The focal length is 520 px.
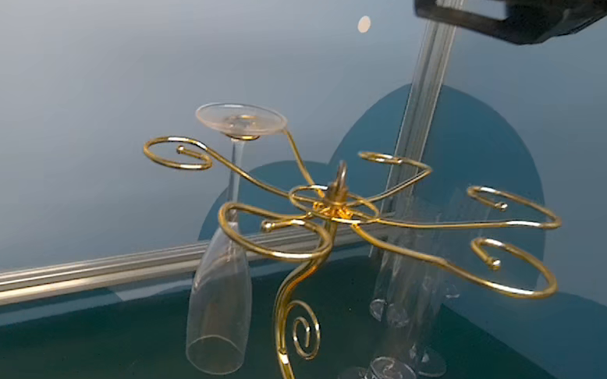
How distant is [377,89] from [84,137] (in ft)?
1.636

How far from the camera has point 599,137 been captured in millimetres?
798

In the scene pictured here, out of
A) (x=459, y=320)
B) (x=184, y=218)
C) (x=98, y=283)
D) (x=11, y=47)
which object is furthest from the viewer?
(x=459, y=320)

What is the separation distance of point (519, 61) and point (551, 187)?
17.5 cm

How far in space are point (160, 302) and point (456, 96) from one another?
0.562m

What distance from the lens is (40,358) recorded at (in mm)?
564

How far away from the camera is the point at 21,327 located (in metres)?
0.596

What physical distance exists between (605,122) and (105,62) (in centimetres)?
64.9

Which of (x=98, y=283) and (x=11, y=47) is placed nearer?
(x=11, y=47)

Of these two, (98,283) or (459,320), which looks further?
(459,320)

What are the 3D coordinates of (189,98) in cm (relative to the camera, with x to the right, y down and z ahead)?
(-15.6, -11.1, 67.9)

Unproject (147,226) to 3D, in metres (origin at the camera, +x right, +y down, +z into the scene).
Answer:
(-0.226, 0.051, 0.716)

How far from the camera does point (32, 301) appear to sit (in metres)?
0.631

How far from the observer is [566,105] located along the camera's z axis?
818 millimetres

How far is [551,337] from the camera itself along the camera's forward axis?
0.866m

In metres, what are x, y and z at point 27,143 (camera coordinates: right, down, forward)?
(-0.323, -0.049, 0.555)

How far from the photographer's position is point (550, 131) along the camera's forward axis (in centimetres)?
83.5

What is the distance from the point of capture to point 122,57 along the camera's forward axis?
1.942 feet

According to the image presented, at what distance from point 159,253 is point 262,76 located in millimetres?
275

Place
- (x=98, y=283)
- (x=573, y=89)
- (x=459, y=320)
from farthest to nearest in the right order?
1. (x=459, y=320)
2. (x=573, y=89)
3. (x=98, y=283)

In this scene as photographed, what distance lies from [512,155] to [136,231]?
0.568 meters

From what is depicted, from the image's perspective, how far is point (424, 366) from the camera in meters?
0.772

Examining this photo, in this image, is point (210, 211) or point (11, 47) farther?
point (210, 211)
